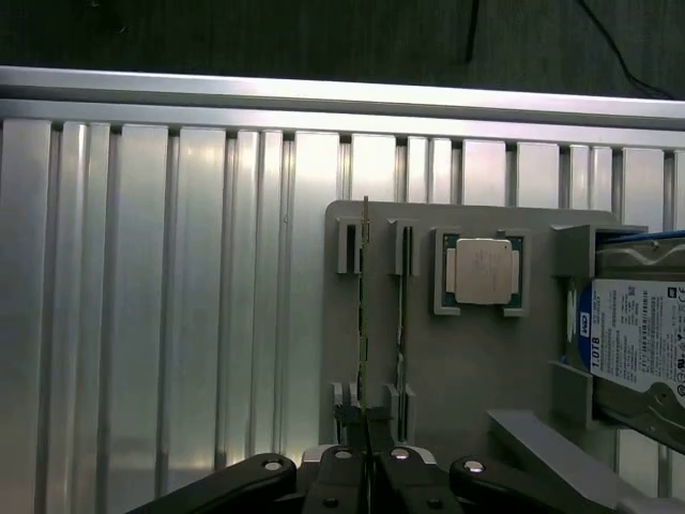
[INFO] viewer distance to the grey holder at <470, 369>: 28.9 centimetres
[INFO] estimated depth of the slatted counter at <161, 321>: 28.7 centimetres
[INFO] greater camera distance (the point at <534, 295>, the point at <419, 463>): the point at <534, 295>
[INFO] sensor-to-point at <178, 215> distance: 29.0 centimetres
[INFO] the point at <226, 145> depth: 29.7 centimetres
